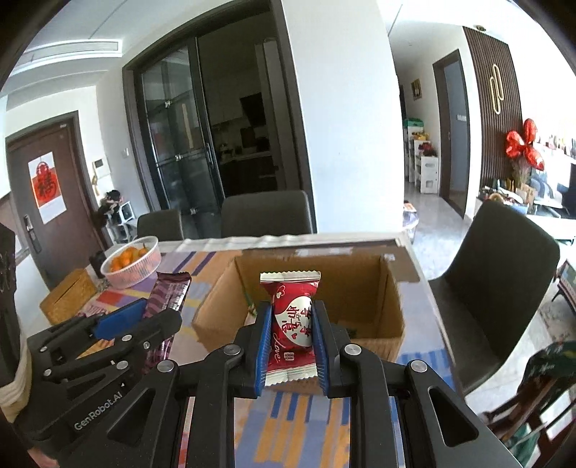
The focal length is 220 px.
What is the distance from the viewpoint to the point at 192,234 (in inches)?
79.87

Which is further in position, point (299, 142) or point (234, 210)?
point (299, 142)

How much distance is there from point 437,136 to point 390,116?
2.399 m

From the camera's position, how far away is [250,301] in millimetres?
381

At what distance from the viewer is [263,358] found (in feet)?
0.247

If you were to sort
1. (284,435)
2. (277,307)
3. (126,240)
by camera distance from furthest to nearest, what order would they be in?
(126,240) → (284,435) → (277,307)

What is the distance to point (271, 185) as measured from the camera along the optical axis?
3.460 metres

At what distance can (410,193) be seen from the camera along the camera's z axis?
10.207 feet

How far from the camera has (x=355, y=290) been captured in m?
0.331

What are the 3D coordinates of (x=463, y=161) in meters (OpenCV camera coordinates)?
(2.397, -1.202, 2.235)

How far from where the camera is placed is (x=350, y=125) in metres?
1.148

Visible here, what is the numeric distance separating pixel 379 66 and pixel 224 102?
2.988m

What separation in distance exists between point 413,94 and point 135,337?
15.595ft

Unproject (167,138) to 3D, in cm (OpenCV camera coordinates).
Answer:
(-108.7, -96.2, 154.8)

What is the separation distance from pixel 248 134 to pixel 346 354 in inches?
153.93

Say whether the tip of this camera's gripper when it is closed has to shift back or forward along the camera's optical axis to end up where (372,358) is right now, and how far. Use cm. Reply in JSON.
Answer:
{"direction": "back", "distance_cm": 6.2}

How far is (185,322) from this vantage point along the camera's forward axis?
43.7cm

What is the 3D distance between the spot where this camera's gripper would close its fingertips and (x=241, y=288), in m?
0.255

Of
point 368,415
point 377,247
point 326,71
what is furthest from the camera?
point 326,71

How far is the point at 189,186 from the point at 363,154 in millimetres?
1449

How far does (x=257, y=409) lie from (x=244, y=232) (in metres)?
0.684

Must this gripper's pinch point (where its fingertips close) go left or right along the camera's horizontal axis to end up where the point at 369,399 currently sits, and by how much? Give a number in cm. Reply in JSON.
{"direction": "right", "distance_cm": 2.1}

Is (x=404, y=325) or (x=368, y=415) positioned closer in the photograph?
(x=368, y=415)

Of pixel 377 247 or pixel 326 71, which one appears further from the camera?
pixel 326 71

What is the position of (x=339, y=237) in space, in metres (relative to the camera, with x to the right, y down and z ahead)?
(0.150, -0.033, 0.679)

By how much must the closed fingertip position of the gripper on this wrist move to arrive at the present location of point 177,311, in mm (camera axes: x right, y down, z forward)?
(-81, 8, 8)

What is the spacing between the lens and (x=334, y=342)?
0.255 ft
